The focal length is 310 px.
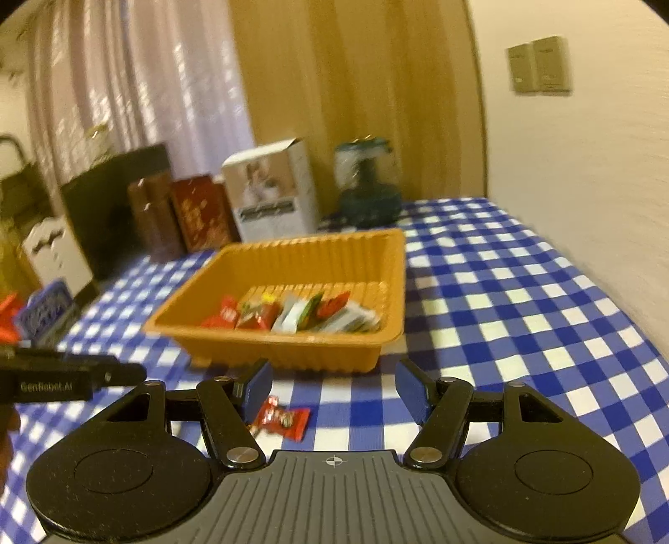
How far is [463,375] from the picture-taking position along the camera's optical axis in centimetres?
25.7

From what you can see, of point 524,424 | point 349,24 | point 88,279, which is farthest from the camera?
point 88,279

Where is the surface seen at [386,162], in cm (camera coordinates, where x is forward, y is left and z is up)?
(52.5, -9.5, 22.9)

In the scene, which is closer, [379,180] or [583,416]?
[583,416]

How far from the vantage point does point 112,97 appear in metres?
1.14

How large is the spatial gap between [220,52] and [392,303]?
1572mm

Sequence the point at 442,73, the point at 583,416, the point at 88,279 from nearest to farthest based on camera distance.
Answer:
the point at 583,416 → the point at 442,73 → the point at 88,279

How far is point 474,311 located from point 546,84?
369 millimetres

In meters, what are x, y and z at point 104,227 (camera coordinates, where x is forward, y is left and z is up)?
(0.781, 0.729, 0.197)

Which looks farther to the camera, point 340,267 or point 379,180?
point 379,180

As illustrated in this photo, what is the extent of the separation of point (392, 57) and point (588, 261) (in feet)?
1.73

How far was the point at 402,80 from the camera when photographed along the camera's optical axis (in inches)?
20.92

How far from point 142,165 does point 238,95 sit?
0.72m

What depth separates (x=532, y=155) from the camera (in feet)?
1.39

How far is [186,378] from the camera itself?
1.030 ft

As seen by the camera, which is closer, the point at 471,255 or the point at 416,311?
the point at 416,311

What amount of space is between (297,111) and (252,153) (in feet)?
0.50

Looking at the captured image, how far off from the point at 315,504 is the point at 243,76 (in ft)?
2.33

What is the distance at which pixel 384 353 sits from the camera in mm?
302

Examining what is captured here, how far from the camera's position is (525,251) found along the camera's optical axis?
0.42 metres

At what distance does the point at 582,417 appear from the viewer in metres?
0.18

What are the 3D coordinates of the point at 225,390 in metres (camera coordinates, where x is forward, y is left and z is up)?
(0.090, 0.034, -0.031)

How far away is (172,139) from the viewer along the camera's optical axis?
1.37 metres
